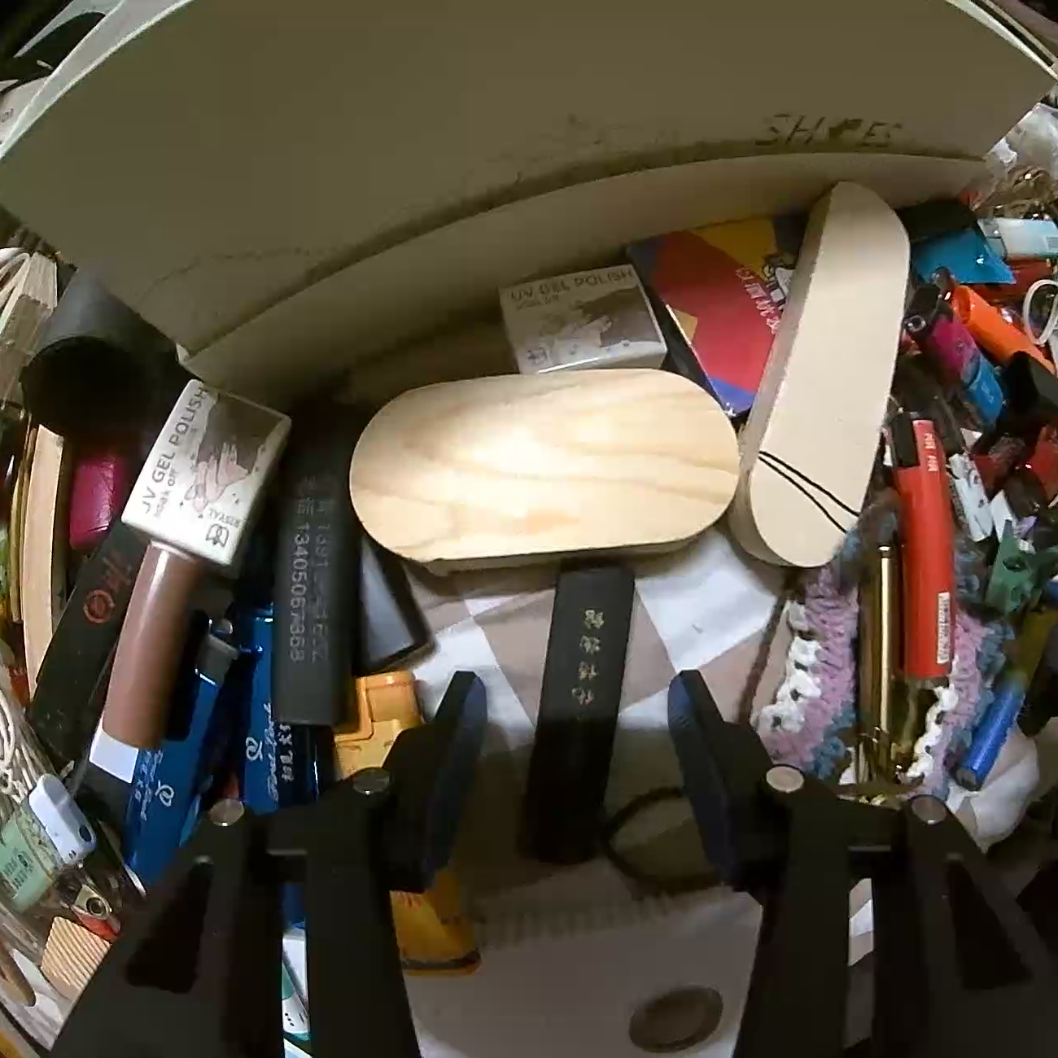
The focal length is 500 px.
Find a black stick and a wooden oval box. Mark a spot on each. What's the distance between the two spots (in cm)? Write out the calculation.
Black stick: at (579, 692), depth ≈ 11.1 cm
Wooden oval box: at (546, 465), depth ≈ 10.6 cm
Offset across the image ≈ 5.1 cm
Depth offset = 11.1 − 10.6 = 0.5 cm
Straight-line distance = √(offset across the image² + depth offset²) = √(5.1² + 0.5²) = 5.1 cm
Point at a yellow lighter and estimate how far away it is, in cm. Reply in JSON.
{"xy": [383, 717], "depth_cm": 10.2}
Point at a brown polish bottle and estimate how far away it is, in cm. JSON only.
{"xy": [163, 595], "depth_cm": 8.1}
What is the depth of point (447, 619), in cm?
11.9
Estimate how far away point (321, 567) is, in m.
0.100
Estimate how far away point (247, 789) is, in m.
0.093
